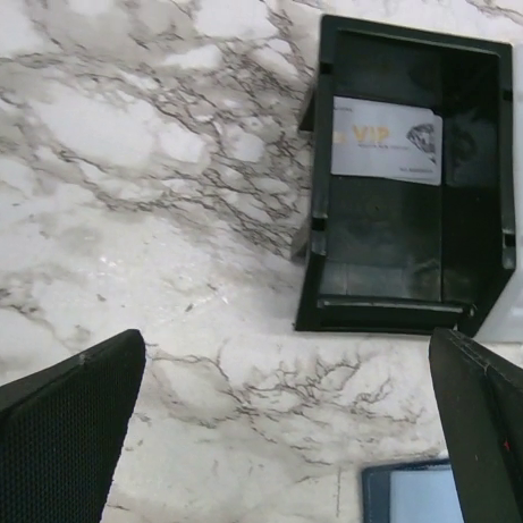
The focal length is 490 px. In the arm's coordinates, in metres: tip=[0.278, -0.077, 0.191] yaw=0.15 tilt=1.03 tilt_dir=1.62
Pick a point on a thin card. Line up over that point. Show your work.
Thin card: at (388, 135)
Where the gripper would land: (250, 345)
Offset right in the image ≈ 0.097 m
Offset up in the image ≈ 0.150 m
Image right, in the arm's axes = (cos(yaw), sin(yaw)) = (cos(0.15), sin(0.15)) = (0.989, 0.149)
Image up, in the arm's axes = (-sin(yaw), cos(yaw)) = (-0.149, 0.989)
Move = offset right × image right + offset up × image up = 0.097 × (0.989, 0.149) + 0.150 × (-0.149, 0.989) = (0.074, 0.163) m
New position = tip + move = (0.278, -0.077) + (0.074, 0.163) = (0.352, 0.086) m
Length of the move = √(0.074² + 0.163²) = 0.179 m
Lined up already (within 0.02 m)? 0.179 ≥ 0.02, so no
